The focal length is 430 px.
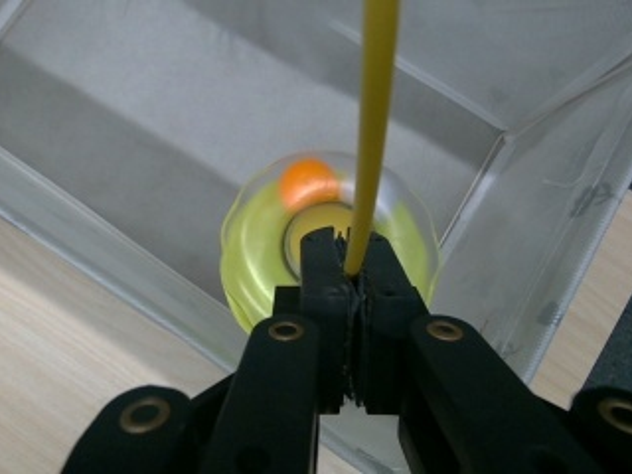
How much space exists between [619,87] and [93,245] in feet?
1.014

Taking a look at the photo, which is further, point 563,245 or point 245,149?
point 245,149

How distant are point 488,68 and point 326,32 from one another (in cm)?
14.7

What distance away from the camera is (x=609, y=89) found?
254mm

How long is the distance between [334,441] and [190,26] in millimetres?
373

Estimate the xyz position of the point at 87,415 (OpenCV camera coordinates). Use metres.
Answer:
(-0.192, 0.150, 0.352)

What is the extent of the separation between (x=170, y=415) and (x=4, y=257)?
401 mm

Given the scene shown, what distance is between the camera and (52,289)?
0.364m

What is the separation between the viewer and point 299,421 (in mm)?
54

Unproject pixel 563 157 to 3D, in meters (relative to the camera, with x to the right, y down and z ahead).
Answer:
(0.148, -0.048, 0.260)

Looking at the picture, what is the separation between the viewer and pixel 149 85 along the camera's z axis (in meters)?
0.383

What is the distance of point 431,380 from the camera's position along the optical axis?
6.5 centimetres

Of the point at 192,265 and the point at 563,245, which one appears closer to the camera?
the point at 563,245

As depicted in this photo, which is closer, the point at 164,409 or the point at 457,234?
the point at 164,409

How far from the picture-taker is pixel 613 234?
1.265ft

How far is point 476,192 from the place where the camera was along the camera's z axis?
37.9 cm

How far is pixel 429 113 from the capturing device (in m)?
0.388

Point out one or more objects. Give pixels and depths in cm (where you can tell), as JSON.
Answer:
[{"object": "rod", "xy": [376, 97]}, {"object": "toy", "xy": [255, 257], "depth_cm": 16.1}]
